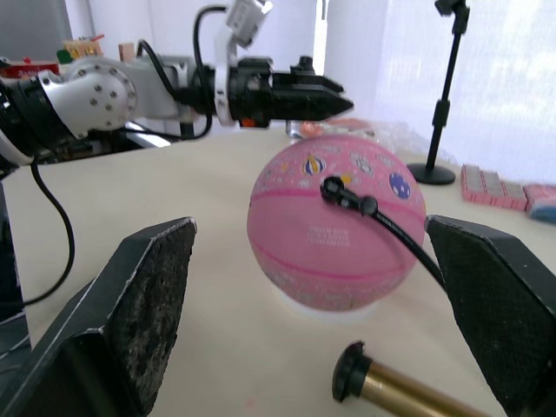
Prompt: nearer the camera? the black cap @ column 350, row 371 or the spot at column 396, row 78
Response: the black cap @ column 350, row 371

Prompt: nearer the camera? the spot at column 332, row 247 or the spot at column 323, row 312
Response: the spot at column 332, row 247

Prompt: nearer the camera? the spot at column 525, row 387 or the spot at column 473, row 56
Response: the spot at column 525, row 387

Prompt: Give the depth of the spot at column 50, row 115 relative to the camera.
Response: 27.1 centimetres

Prompt: What depth would a depth sensor at the camera report for the spot at column 367, row 261?
Response: 27.8 centimetres

Prompt: What's the as-the-crow-flies distance from the black cap @ column 350, row 371 to the spot at column 473, row 56?
Response: 74.9 centimetres

